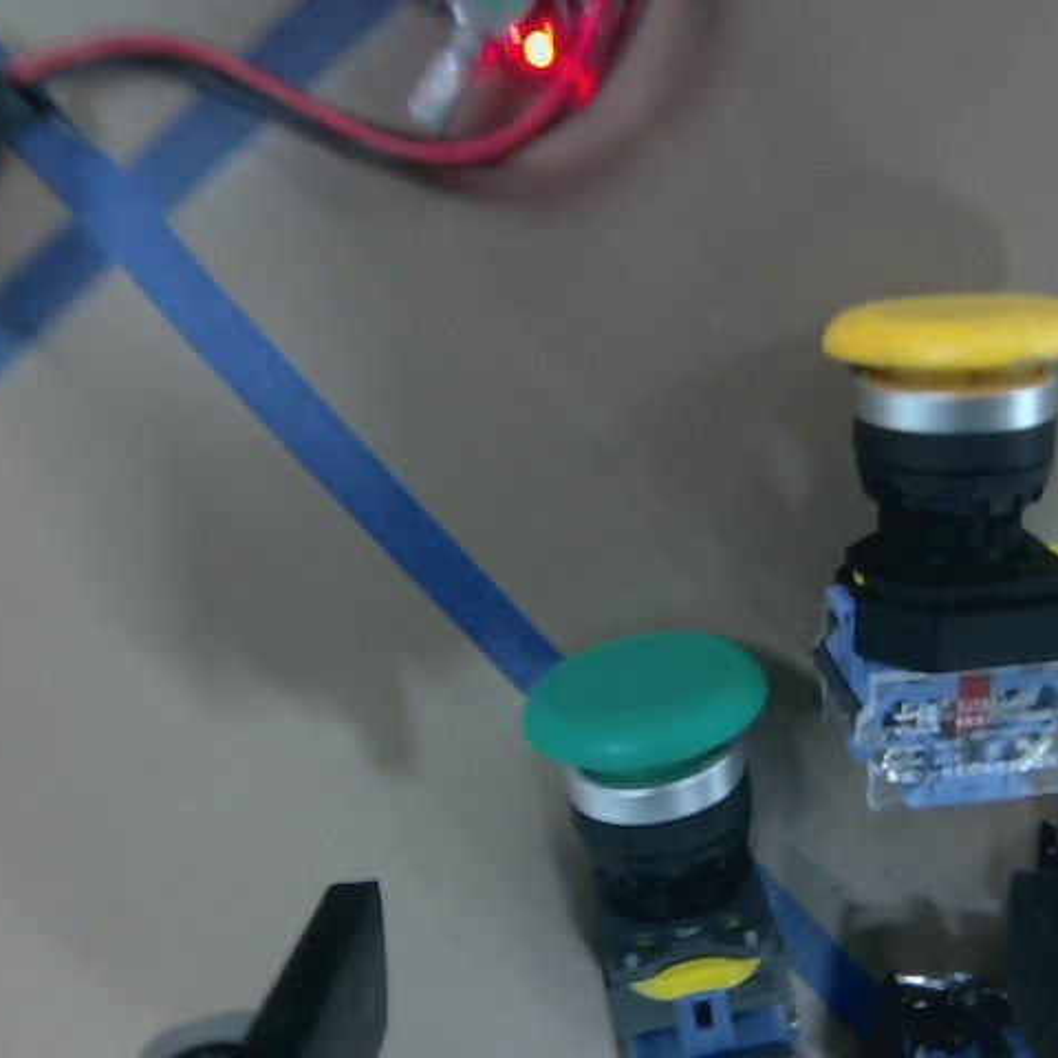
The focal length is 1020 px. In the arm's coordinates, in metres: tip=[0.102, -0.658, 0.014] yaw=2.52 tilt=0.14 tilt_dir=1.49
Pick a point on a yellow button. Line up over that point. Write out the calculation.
Yellow button: at (942, 331)
Going straight down, the gripper lands at: (686, 899)
Error right in the image ≈ 0.034 m
Error up in the image ≈ 0.087 m
Image right, in the arm's axes = (cos(yaw), sin(yaw)) = (cos(2.52), sin(2.52)) = (-0.813, 0.582)
Image up, in the arm's axes = (-sin(yaw), cos(yaw)) = (-0.582, -0.813)
Move = error right · image right + error up · image up = 0.034 · (-0.813, 0.582) + 0.087 · (-0.582, -0.813) = (-0.078, -0.051) m
New position = tip + move = (0.102, -0.658) + (-0.078, -0.051) = (0.024, -0.709) m
Distance to move = √((-0.078)² + (-0.051)²) = 0.093 m
Lined up already (within 0.02 m)? 0.093 ≥ 0.02, so no
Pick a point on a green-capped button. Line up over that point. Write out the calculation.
Green-capped button: at (642, 704)
Going straight down, the gripper lands at: (686, 899)
Error right in the image ≈ -0.006 m
Error up in the image ≈ 0.034 m
Image right, in the arm's axes = (cos(yaw), sin(yaw)) = (cos(2.52), sin(2.52)) = (-0.813, 0.582)
Image up, in the arm's axes = (-sin(yaw), cos(yaw)) = (-0.582, -0.813)
Move = error right · image right + error up · image up = -0.006 · (-0.813, 0.582) + 0.034 · (-0.582, -0.813) = (-0.015, -0.031) m
New position = tip + move = (0.102, -0.658) + (-0.015, -0.031) = (0.087, -0.689) m
Distance to move = √((-0.015)² + (-0.031)²) = 0.034 m
Lined up already (within 0.02 m)? 0.034 ≥ 0.02, so no
